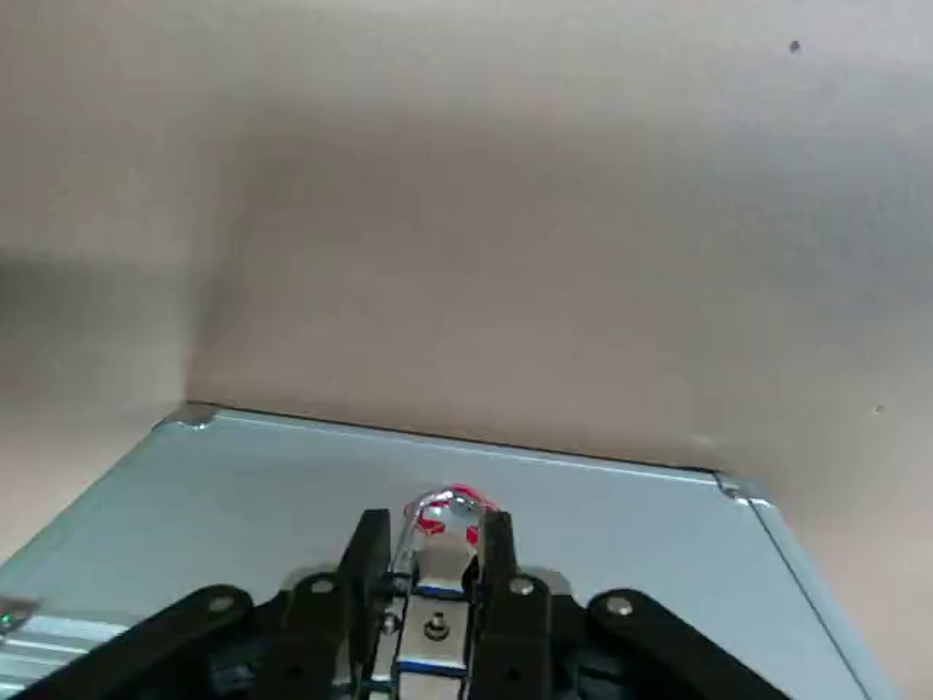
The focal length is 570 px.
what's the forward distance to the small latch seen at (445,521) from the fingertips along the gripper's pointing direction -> roughly 2.4 cm
